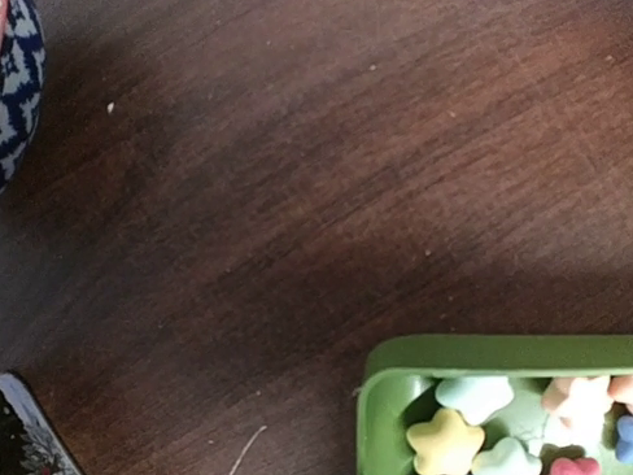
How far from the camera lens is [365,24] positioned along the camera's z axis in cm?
13.3

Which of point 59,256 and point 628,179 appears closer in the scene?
point 628,179

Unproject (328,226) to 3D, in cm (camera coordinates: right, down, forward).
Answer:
(0.4, -0.3, 13.3)

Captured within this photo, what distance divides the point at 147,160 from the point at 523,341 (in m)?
0.135

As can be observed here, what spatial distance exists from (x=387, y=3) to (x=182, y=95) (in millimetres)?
75

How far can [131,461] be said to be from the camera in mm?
143

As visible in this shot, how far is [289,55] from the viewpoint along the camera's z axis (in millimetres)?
136

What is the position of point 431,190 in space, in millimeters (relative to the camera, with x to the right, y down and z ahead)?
(35, -15, 129)

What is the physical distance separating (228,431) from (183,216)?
0.074 metres

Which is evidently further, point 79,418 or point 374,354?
point 79,418

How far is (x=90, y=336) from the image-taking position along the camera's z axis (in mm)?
145

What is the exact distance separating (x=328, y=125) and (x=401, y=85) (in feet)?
0.086

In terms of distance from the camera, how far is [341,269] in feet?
0.436

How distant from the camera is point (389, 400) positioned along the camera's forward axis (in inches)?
4.78

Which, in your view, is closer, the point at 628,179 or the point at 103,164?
the point at 628,179

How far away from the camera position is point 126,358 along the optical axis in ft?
0.469

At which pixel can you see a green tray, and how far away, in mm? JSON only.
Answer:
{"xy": [522, 352], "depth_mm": 107}

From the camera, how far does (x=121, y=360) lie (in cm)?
14.3
